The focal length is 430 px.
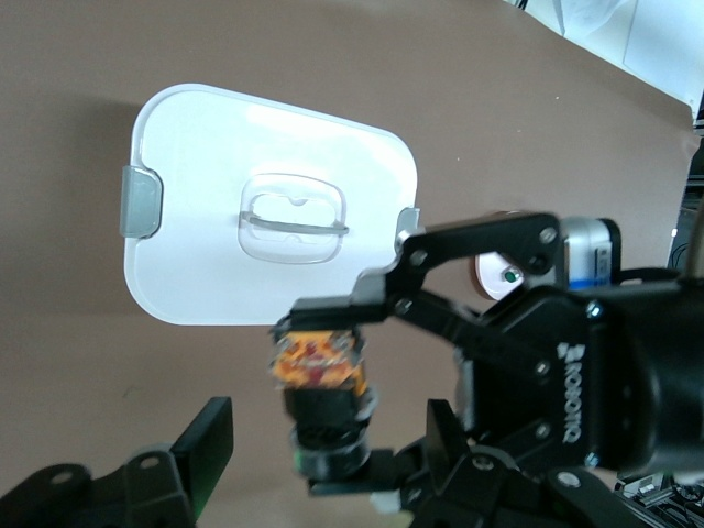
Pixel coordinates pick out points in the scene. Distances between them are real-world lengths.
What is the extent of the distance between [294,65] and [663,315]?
57.2 cm

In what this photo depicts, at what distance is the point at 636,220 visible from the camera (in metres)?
1.095

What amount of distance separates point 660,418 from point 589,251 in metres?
0.064

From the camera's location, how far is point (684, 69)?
1125 millimetres

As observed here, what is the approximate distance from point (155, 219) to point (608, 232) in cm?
36.9

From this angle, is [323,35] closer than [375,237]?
No

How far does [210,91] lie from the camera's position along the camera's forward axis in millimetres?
405

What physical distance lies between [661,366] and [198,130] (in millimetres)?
400

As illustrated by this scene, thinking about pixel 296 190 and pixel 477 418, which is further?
pixel 296 190

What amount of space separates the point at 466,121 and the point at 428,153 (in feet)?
0.342

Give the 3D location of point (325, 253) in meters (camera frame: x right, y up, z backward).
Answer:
(-0.035, 0.018, -0.495)

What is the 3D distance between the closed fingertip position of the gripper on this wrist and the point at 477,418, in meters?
0.058

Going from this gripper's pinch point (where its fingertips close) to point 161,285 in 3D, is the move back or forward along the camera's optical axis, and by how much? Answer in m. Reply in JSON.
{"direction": "forward", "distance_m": 0.248}

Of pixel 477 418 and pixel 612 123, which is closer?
pixel 477 418

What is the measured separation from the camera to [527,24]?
0.797m

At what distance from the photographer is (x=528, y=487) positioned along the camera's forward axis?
0.354 feet

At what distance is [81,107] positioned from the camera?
1.580 ft

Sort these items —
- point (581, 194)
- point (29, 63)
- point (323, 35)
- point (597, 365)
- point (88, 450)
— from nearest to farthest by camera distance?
point (597, 365) < point (29, 63) < point (88, 450) < point (323, 35) < point (581, 194)

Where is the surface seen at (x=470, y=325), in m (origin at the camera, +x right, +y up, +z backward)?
(0.043, -0.021, -0.159)

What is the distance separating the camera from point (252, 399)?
647mm

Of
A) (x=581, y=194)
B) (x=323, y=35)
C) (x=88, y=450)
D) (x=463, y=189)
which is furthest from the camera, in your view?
(x=581, y=194)

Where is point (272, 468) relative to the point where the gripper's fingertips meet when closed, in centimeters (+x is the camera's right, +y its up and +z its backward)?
(-12.4, -25.9, -51.9)

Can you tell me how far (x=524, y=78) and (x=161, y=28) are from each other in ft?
2.108

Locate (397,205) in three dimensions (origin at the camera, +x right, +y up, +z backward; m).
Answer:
(0.053, 0.079, -0.532)

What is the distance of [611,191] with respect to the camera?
3.344 feet

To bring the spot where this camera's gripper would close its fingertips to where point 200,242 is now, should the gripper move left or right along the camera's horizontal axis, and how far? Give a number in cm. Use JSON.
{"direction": "left", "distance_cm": 14.4}

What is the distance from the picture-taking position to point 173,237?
409mm
